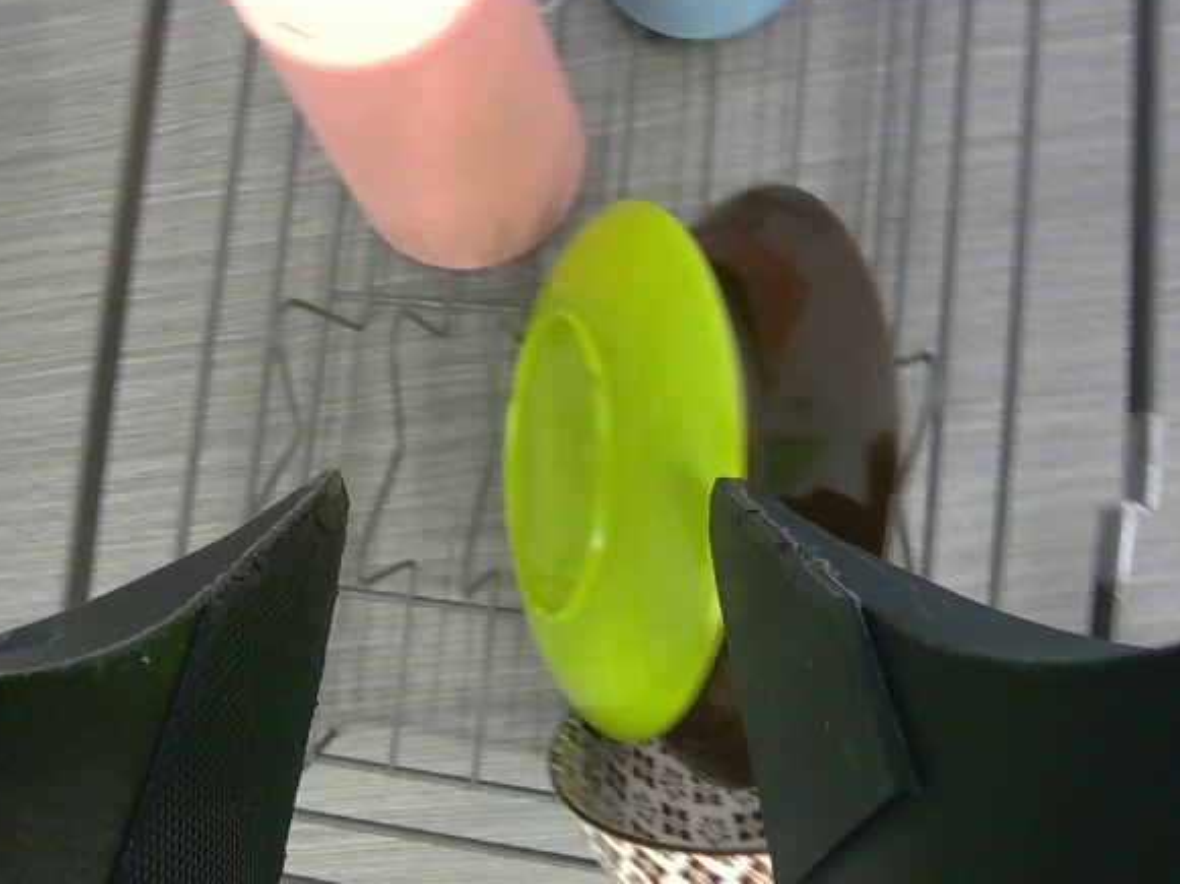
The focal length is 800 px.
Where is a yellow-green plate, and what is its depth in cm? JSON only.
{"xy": [626, 415], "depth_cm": 18.3}
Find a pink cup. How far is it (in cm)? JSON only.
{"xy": [397, 21], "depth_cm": 16.5}
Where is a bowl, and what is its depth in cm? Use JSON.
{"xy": [659, 822], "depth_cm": 18.7}
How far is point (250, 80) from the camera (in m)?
0.332
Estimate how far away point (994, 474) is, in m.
0.288
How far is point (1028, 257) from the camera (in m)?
0.293
